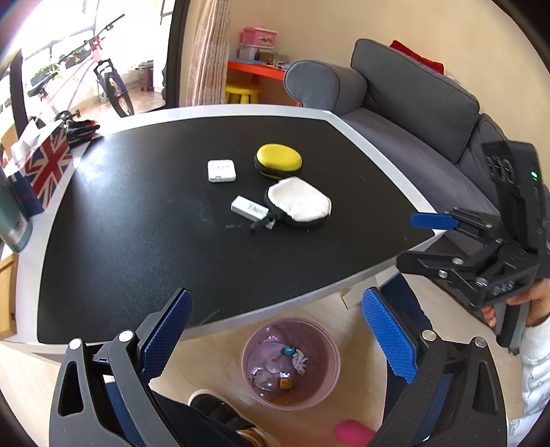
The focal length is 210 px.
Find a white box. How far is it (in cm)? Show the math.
Position in the image: (222, 171)
Opposite edges: (207, 171), (235, 170)
Apparent span = √((235 - 207)² + (171 - 170)²) = 28 px
Physical span ≈ 4.0 cm
Depth = focal length × physical span / apparent span = 210 × 4.0 / 28 = 30.0 cm
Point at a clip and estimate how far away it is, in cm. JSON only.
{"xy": [249, 210], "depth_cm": 25.2}
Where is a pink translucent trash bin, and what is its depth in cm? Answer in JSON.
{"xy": [290, 364], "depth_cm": 52.0}
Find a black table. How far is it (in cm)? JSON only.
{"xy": [138, 241], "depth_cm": 20.2}
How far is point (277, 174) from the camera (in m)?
0.299
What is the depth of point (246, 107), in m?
0.500
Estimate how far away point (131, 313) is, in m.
0.154
